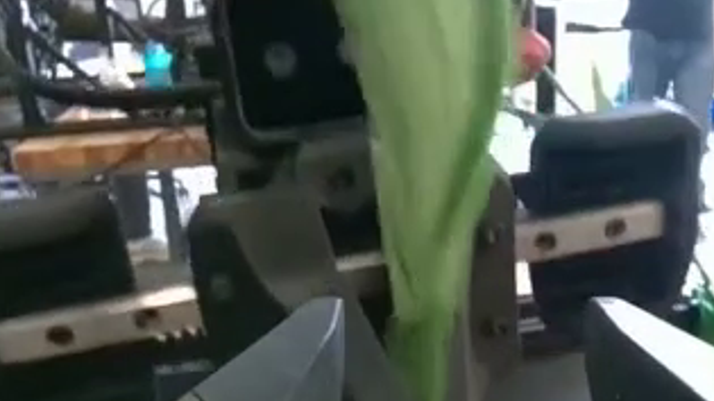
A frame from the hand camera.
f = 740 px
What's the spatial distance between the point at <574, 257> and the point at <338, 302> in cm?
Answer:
about 11.7 centimeters
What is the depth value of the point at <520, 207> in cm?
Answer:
about 19.3 centimeters
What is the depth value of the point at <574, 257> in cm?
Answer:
about 19.9 centimeters
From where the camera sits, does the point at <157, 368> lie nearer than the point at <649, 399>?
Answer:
no
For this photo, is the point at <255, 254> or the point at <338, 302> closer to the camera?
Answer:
the point at <338, 302>
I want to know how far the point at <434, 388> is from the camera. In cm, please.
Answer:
about 11.8 centimeters
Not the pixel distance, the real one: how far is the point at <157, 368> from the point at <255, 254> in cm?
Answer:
about 5.3 centimeters
